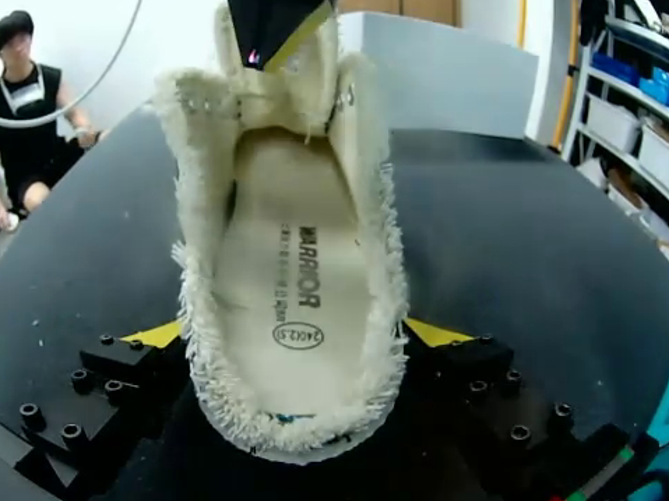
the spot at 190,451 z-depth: 82 mm.
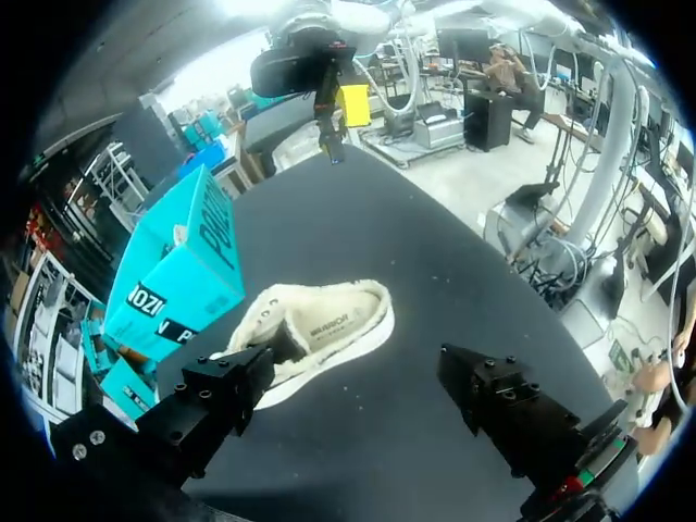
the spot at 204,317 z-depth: 334 mm.
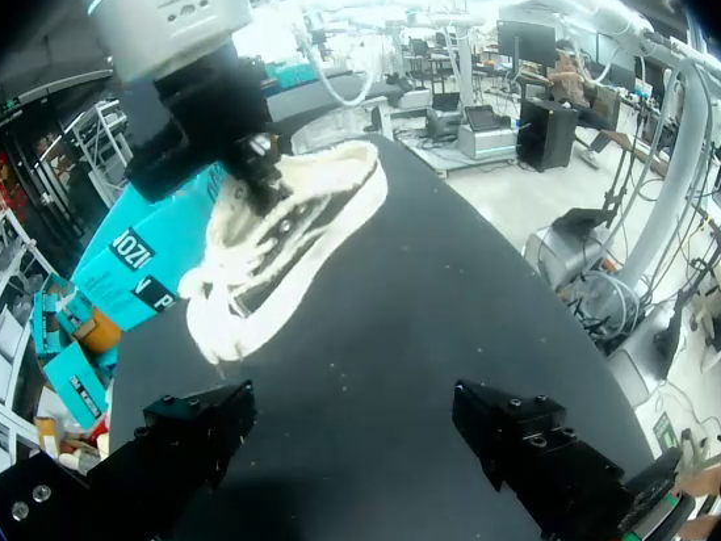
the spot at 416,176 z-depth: 506 mm.
